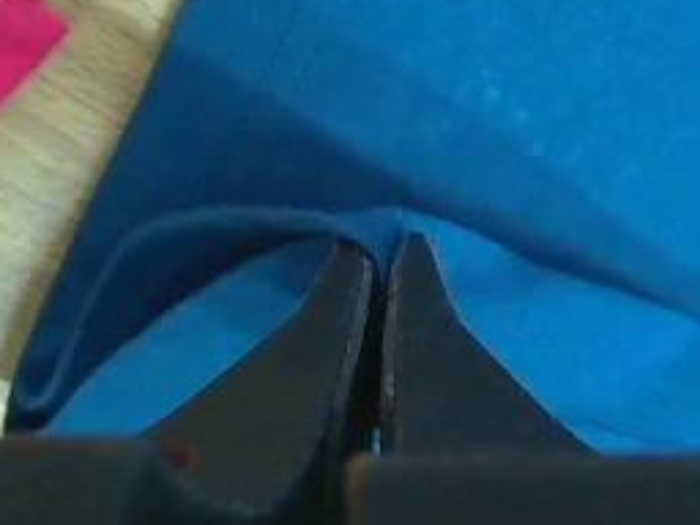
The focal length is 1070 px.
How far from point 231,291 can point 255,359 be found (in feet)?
0.325

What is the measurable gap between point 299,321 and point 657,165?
140 mm

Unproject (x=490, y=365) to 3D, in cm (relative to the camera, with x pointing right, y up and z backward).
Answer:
(1.3, -0.9, -9.8)

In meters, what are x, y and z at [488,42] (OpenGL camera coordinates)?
(0.027, 0.043, -0.203)

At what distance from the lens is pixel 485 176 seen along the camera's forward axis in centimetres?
21.5

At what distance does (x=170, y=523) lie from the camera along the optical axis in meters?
0.043

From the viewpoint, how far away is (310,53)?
0.633 ft

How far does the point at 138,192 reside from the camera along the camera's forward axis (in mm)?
194

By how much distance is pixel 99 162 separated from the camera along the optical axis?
190mm

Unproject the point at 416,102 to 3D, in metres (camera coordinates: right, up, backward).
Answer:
(0.013, 0.031, -0.203)

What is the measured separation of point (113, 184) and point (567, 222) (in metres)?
0.094

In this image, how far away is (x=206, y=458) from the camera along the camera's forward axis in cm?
7.9

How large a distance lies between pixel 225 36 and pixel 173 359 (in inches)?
2.28

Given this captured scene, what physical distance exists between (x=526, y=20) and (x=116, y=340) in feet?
0.321

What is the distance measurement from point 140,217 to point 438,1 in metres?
0.067

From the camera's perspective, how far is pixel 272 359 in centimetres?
10.1

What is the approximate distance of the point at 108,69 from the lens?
18.4 cm

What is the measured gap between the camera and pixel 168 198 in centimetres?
19.6

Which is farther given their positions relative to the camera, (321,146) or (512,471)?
(321,146)

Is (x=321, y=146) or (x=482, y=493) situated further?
(x=321, y=146)
